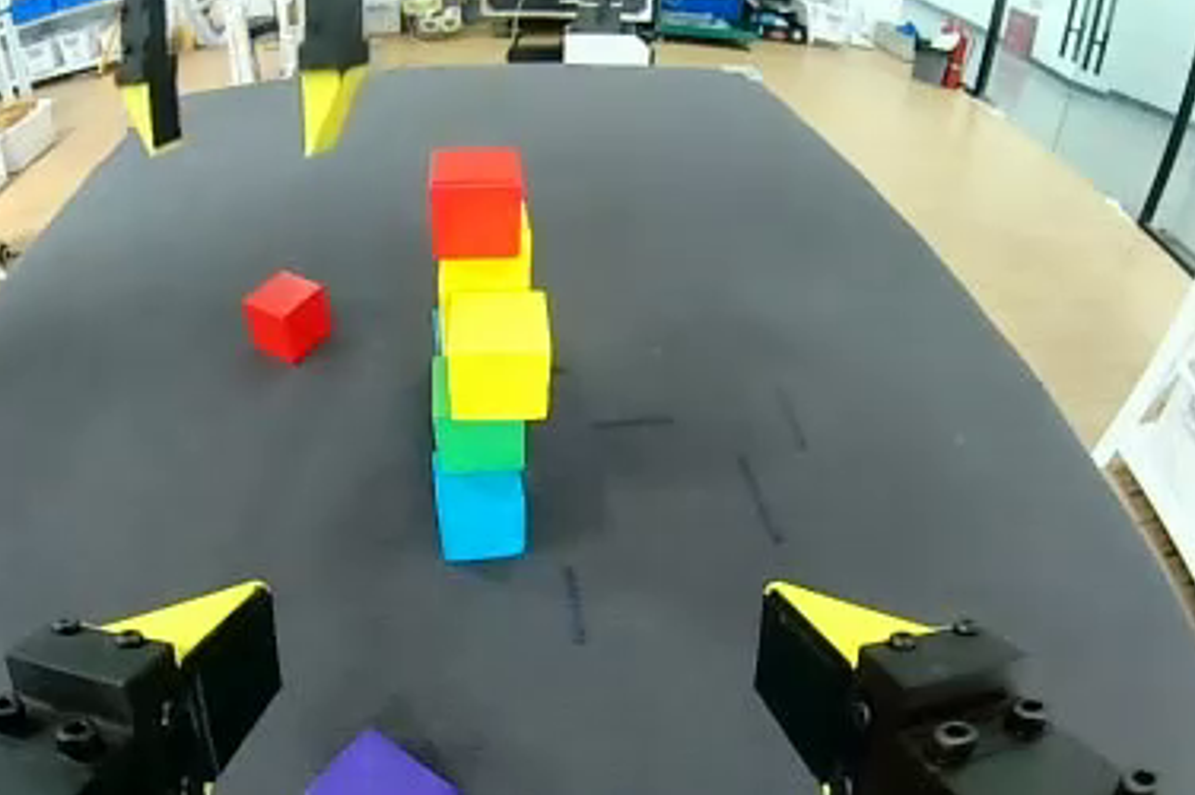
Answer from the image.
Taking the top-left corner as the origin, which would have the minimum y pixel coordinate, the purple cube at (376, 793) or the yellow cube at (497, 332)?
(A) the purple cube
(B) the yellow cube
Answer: B
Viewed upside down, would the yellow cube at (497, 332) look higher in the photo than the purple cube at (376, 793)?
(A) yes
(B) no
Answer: B
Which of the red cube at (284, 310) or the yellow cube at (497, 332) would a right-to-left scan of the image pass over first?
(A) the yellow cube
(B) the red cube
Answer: A
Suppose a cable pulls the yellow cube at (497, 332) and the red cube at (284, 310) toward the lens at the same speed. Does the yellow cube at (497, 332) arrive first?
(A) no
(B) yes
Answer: B
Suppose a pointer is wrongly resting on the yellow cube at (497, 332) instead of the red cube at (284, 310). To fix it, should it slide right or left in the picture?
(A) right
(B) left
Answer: B
